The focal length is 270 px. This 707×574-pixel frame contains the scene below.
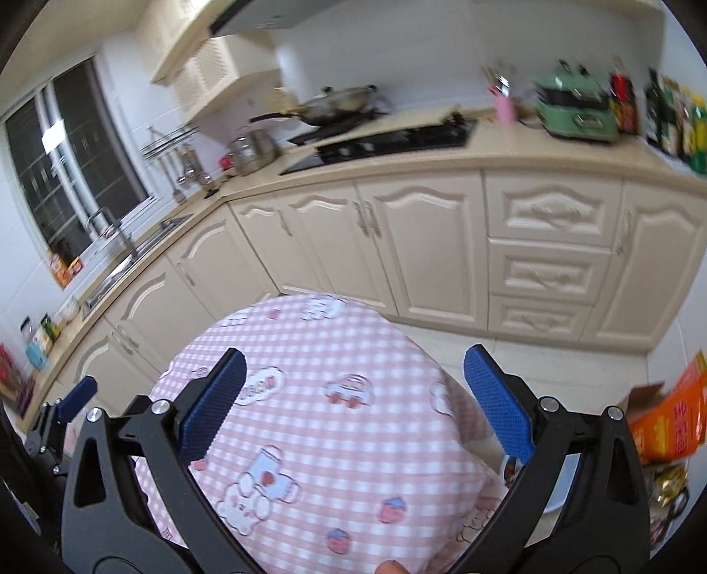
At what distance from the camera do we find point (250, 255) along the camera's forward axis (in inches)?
57.55

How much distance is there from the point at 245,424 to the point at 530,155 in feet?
2.59

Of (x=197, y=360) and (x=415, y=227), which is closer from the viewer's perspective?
(x=197, y=360)

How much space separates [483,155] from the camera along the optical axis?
0.58 m

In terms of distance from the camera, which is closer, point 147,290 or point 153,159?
point 147,290

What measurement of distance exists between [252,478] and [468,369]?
0.31 metres

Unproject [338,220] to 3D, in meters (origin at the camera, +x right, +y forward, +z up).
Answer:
(-0.064, 1.004, 0.191)

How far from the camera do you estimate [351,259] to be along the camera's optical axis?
44.25 inches

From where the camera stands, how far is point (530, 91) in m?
0.72

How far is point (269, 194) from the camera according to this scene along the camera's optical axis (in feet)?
3.58

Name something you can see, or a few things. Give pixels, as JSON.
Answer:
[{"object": "orange printed bag", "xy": [676, 420]}]

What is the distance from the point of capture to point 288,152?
1.59 metres

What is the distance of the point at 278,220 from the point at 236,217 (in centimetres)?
33.5

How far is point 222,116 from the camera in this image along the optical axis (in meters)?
1.63

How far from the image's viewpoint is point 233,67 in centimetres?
97.2

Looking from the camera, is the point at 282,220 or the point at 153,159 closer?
the point at 282,220

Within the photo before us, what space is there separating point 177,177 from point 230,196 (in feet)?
2.28

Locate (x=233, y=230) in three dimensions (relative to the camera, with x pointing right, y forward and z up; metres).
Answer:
(-0.653, 1.345, 0.223)
